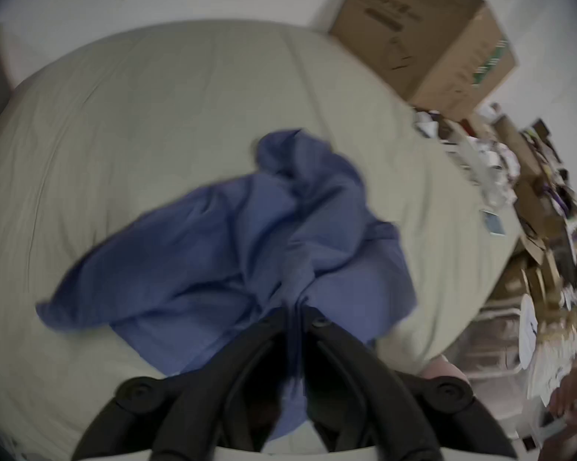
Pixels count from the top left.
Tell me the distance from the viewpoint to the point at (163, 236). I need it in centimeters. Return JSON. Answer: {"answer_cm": 18.4}
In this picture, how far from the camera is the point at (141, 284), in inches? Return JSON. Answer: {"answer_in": 6.3}
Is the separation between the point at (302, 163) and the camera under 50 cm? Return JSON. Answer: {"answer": true}
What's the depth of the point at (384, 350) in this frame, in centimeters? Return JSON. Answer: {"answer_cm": 22.7}
